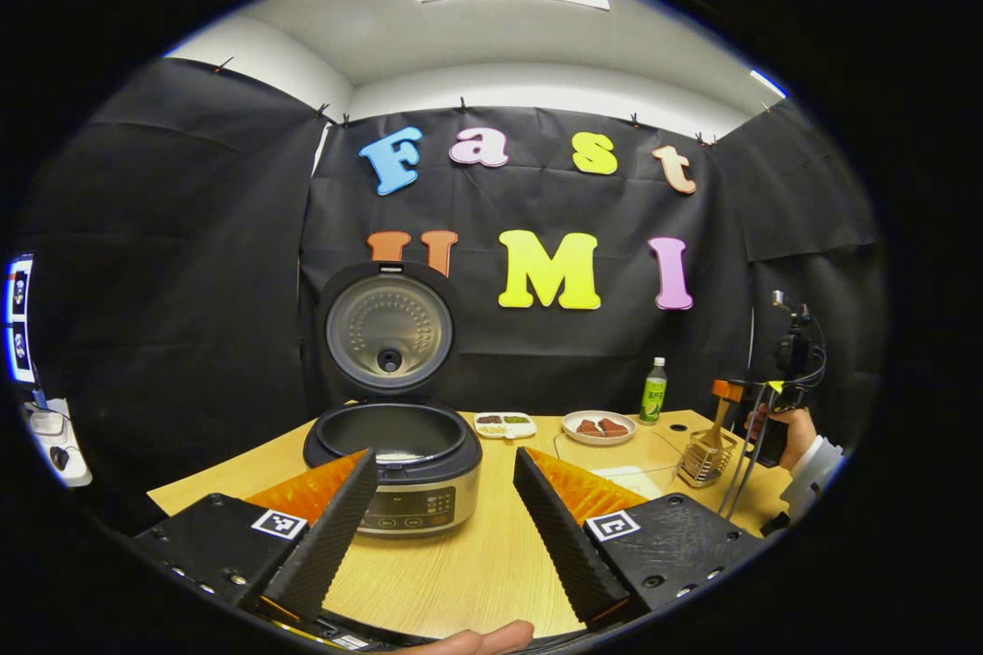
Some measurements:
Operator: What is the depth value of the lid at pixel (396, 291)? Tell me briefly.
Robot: The lid at pixel (396, 291) sits about 40.8 centimetres away.
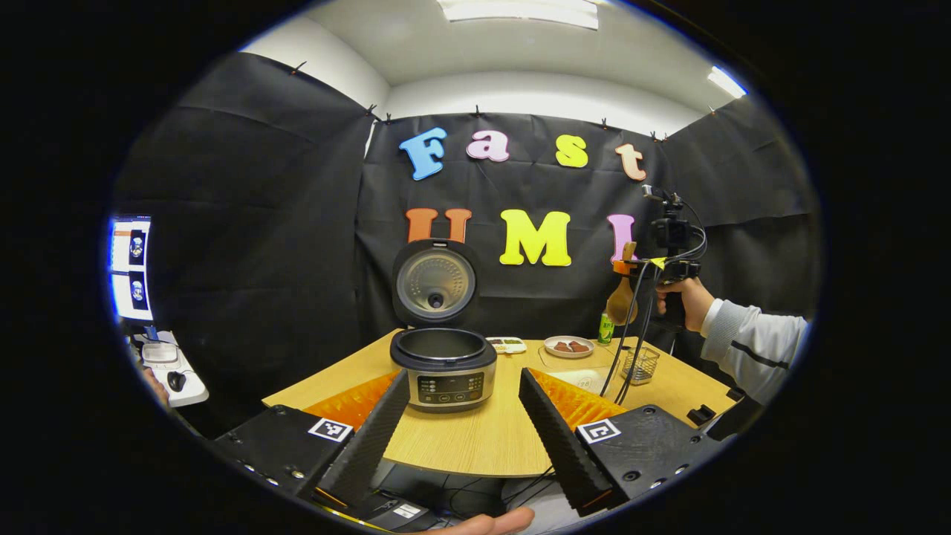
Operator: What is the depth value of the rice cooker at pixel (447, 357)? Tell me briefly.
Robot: The rice cooker at pixel (447, 357) sits about 40.5 centimetres away.
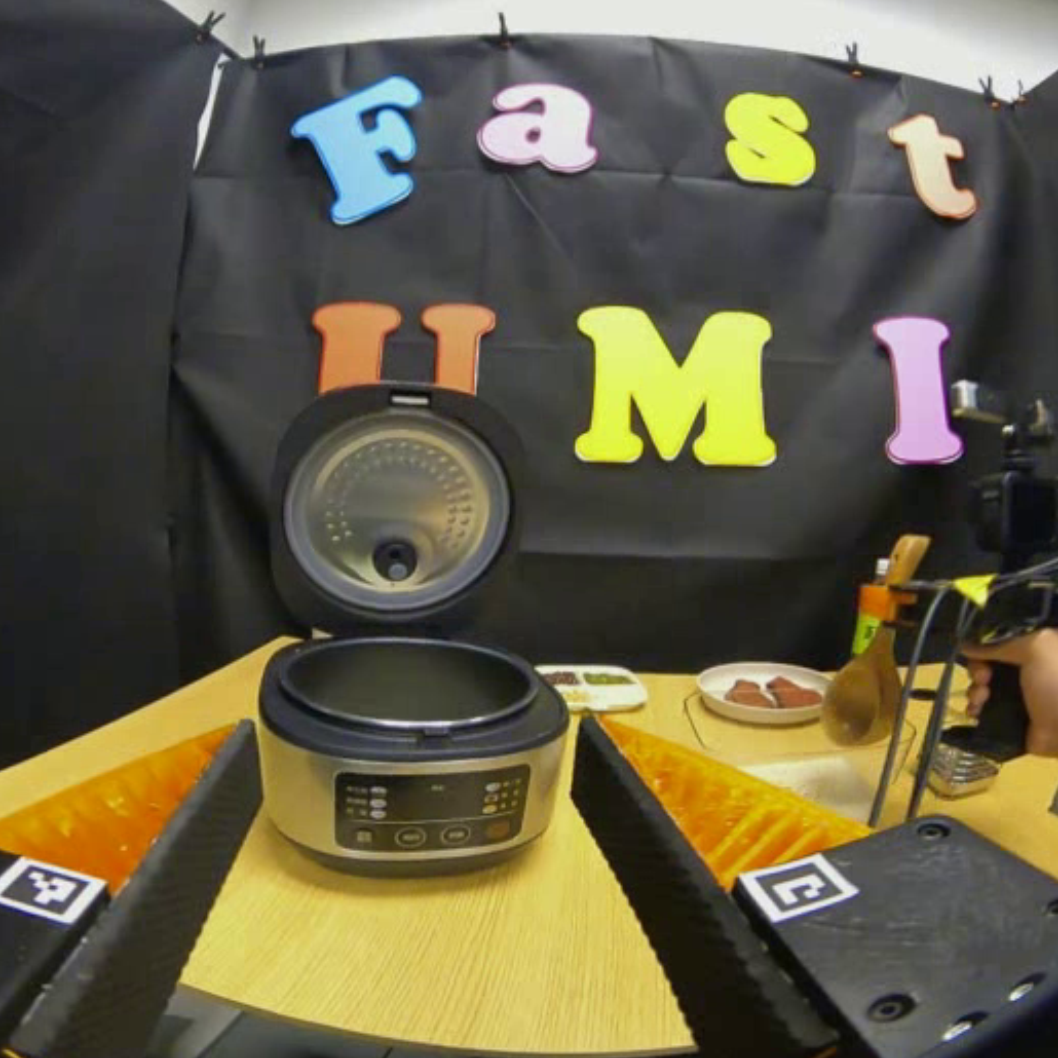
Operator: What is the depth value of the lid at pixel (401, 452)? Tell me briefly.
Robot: The lid at pixel (401, 452) sits about 52.1 centimetres away.
